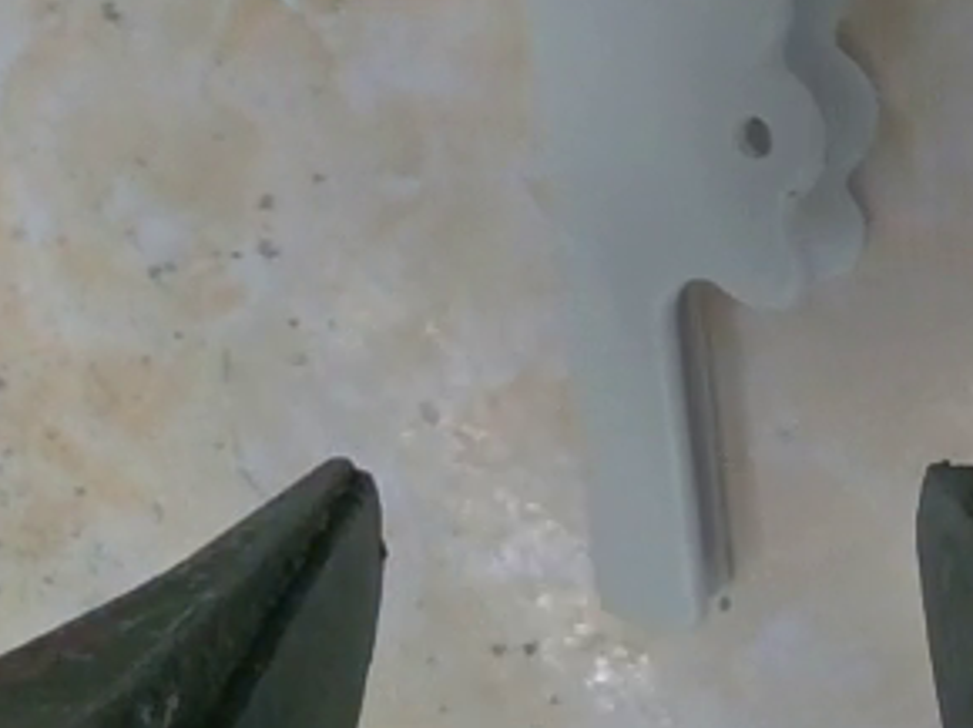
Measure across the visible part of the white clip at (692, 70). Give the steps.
Actual size ≈ 4.1 cm
Edges: (539, 90), (839, 52)
Size in the image = √((839 − 539)² + (90 − 52)²) = 302 px
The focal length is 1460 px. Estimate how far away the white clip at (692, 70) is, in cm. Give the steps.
Distance = focal length × actual size / size in the image = 1460 × 4.1 / 302 = 19.8 cm
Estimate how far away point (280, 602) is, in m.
0.11
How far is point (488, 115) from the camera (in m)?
0.21
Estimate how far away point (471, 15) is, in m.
0.21
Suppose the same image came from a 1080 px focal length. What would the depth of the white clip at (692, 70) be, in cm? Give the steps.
Distance = focal length × actual size / size in the image = 1080 × 4.1 / 302 = 14.7 cm
